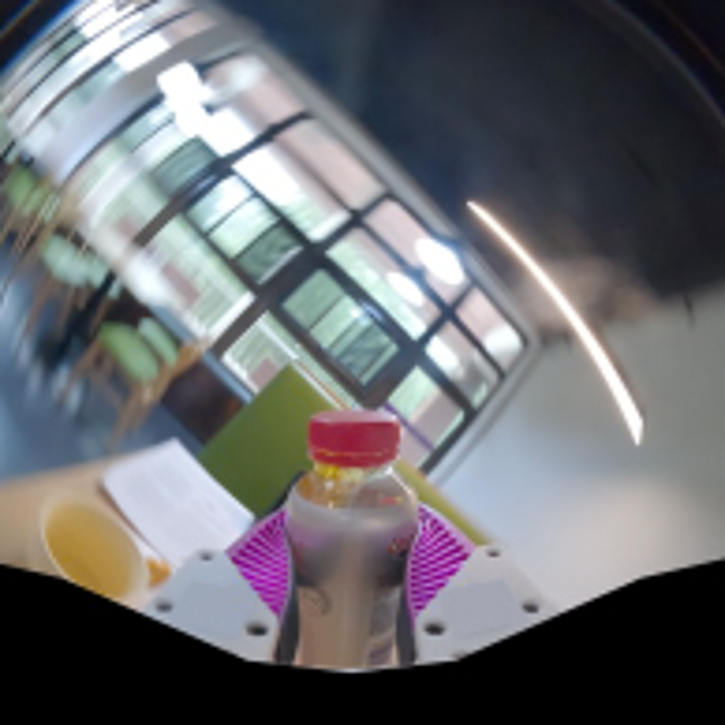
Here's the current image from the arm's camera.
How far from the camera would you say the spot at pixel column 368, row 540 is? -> 9.3 centimeters.
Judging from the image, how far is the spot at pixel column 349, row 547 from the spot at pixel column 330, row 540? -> 0.7 centimeters.
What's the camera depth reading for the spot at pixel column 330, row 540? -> 9.4 centimeters.
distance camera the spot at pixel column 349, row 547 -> 9.4 centimeters.
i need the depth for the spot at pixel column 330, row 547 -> 9.4 centimeters.
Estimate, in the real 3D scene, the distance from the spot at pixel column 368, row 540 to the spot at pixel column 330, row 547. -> 1.3 centimeters.
